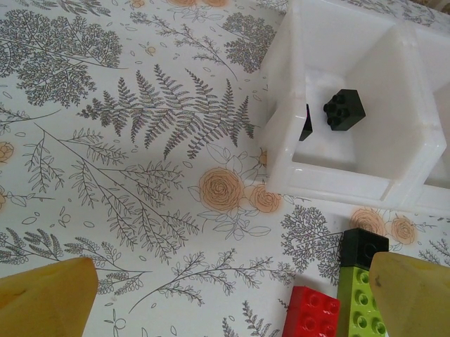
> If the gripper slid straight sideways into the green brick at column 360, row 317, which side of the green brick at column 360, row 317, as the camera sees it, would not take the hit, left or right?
right
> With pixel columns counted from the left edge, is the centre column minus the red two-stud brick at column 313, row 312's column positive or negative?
negative
